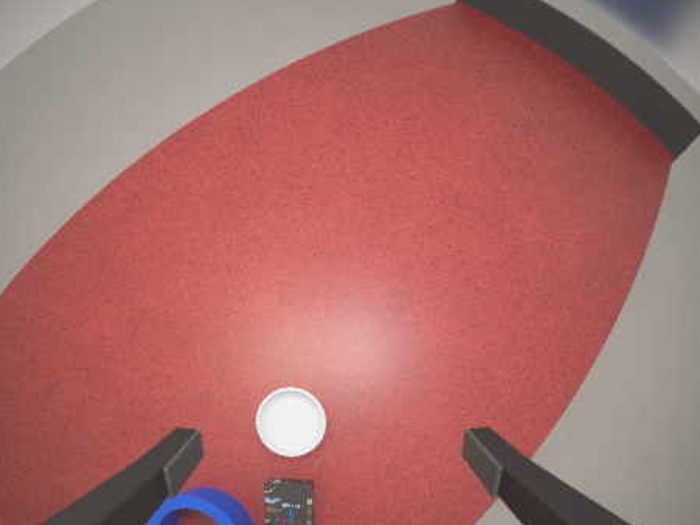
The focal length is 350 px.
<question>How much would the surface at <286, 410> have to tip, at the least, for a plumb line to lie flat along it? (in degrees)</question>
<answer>Around 90 deg</answer>
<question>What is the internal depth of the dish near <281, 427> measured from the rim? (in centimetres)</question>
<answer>Around 1 cm</answer>
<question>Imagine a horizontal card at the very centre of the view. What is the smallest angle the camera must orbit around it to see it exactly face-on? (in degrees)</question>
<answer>Around 25 deg</answer>
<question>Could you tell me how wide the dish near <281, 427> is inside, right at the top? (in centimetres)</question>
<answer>Around 6 cm</answer>
